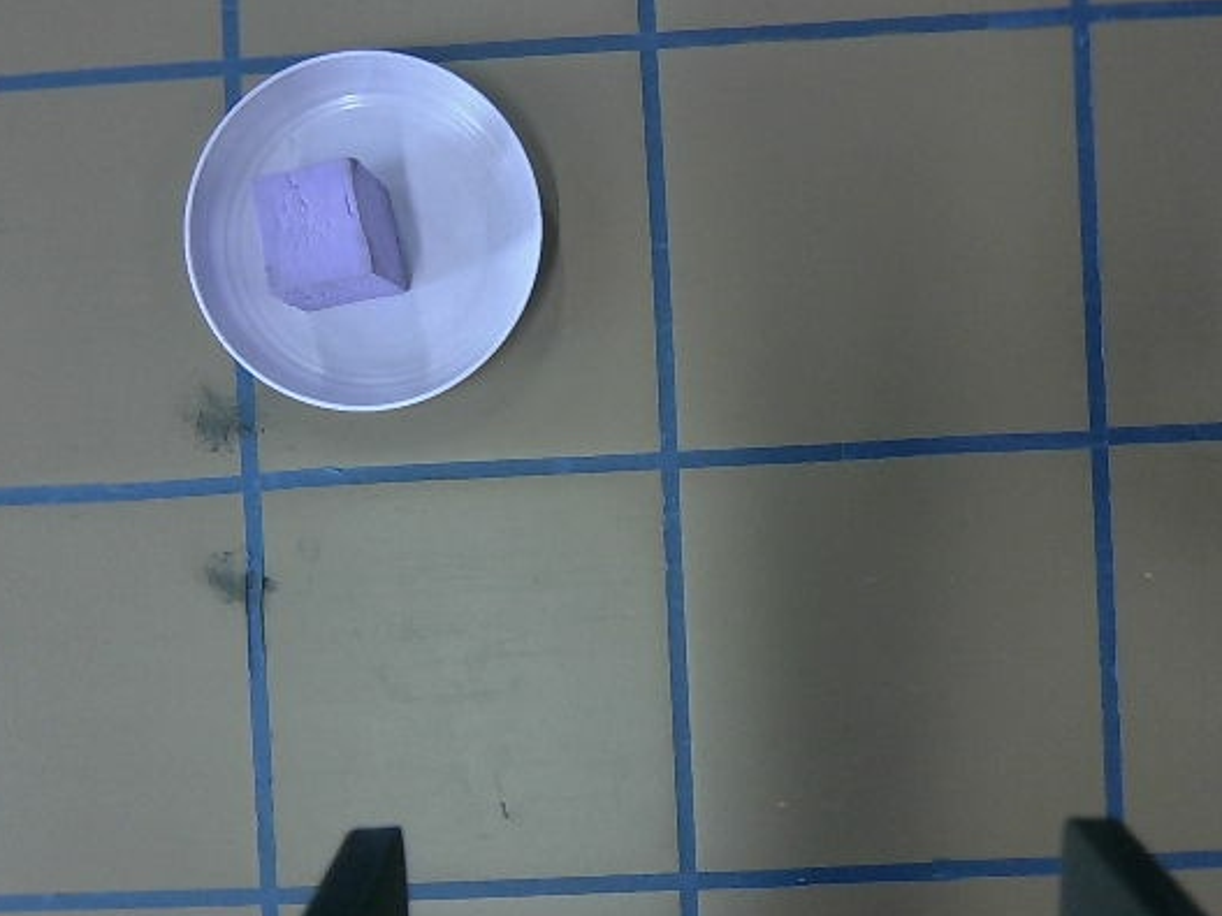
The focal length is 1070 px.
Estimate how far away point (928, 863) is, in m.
0.60
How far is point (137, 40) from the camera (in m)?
0.62
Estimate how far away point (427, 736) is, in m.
0.61
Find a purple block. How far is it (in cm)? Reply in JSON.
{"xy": [328, 228], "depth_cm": 55.2}
